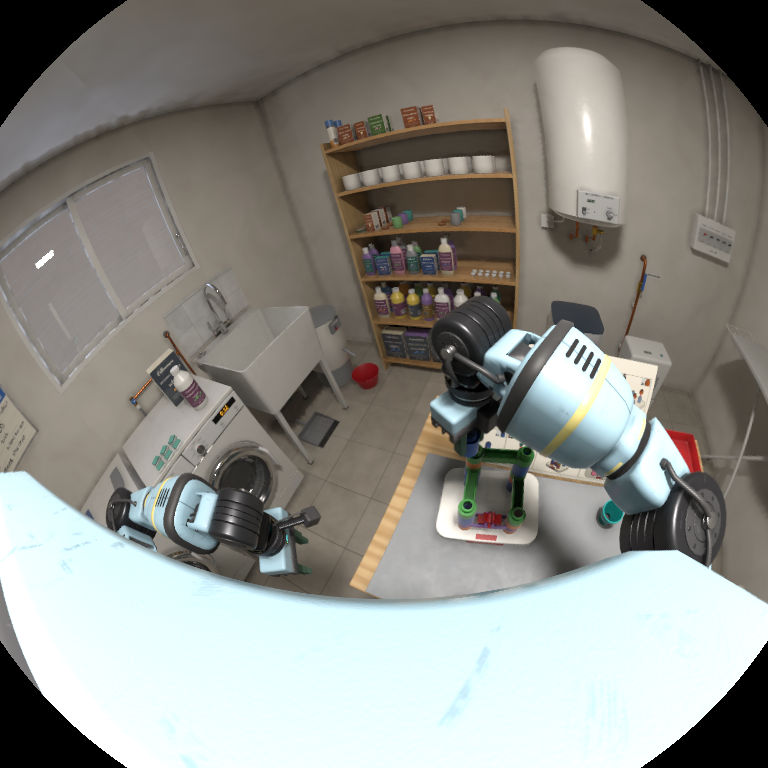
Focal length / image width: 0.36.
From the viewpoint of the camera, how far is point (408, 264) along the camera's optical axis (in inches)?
61.34

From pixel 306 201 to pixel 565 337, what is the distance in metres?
2.21

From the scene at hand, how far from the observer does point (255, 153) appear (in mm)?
1372

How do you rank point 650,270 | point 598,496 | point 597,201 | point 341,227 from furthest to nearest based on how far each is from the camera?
point 341,227 > point 650,270 > point 597,201 > point 598,496

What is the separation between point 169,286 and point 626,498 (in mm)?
1875

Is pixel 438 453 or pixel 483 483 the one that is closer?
pixel 483 483

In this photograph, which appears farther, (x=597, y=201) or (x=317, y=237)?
(x=317, y=237)

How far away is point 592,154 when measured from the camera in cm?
61.3

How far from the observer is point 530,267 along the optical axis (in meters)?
1.49

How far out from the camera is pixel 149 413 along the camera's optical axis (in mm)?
1153

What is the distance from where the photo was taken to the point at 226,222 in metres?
1.40

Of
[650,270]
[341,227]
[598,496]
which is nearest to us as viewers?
[598,496]

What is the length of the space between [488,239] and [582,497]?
5.077ft

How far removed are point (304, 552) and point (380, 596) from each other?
110.1cm

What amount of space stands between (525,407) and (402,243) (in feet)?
5.28

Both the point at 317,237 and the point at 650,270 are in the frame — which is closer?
the point at 650,270

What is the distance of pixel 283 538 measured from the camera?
0.36 meters

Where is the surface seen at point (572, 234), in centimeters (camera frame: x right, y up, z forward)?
(104.2, 82.6, 113.6)

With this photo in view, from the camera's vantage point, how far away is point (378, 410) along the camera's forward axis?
6.520ft

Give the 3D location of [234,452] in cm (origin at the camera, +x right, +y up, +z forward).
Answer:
(-68.8, -31.5, 112.9)

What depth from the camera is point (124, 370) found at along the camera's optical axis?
1.02 meters

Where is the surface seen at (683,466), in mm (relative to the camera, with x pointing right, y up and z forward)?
(269, -74, 136)

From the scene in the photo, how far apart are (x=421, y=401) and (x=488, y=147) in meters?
1.72
